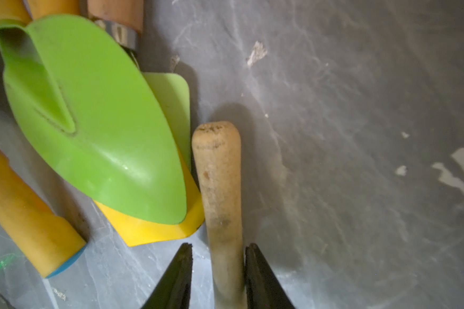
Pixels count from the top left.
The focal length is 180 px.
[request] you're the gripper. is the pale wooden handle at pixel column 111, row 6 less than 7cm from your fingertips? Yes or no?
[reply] no
